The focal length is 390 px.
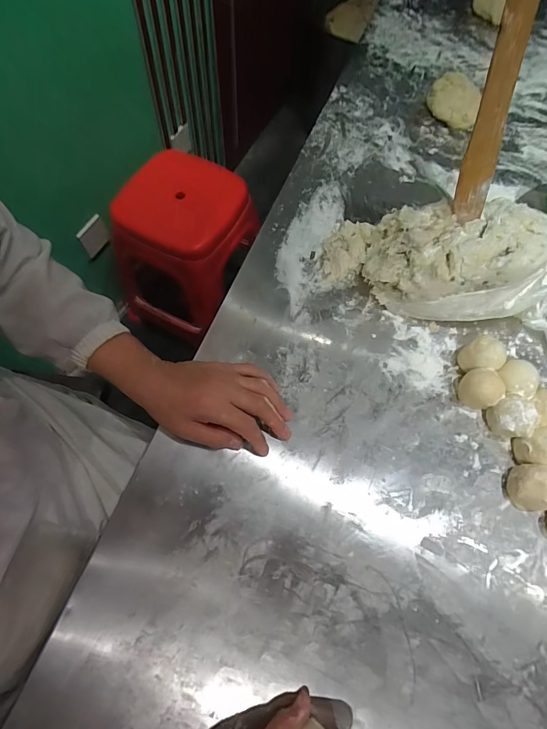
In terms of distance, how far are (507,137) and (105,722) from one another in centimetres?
90.5

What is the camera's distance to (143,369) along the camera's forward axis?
40.2 centimetres

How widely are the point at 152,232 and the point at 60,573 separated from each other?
0.912 metres

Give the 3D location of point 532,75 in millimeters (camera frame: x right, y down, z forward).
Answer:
(466, -521, 700)

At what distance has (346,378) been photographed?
18.02 inches

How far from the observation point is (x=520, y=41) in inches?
11.90

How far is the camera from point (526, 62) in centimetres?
69.7

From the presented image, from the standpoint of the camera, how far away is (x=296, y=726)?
0.316 m

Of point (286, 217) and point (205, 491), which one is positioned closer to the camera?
point (205, 491)

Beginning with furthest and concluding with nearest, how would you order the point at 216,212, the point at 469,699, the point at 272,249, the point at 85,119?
the point at 216,212, the point at 85,119, the point at 272,249, the point at 469,699

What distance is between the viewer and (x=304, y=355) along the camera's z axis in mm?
464

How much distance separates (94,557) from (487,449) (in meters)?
0.427

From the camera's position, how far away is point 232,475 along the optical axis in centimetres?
41.5

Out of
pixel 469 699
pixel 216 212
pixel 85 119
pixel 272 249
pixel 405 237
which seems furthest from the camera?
pixel 216 212

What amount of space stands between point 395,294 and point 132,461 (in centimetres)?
38.6

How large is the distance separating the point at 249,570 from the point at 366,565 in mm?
116

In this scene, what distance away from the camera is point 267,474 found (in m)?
0.415

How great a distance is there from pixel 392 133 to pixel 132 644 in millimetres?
757

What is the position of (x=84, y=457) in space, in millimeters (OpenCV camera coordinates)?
(-220, 109, 452)

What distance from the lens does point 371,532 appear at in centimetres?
39.6

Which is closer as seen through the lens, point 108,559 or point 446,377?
point 108,559

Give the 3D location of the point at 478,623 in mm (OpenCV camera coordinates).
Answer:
(195, 247, 370)
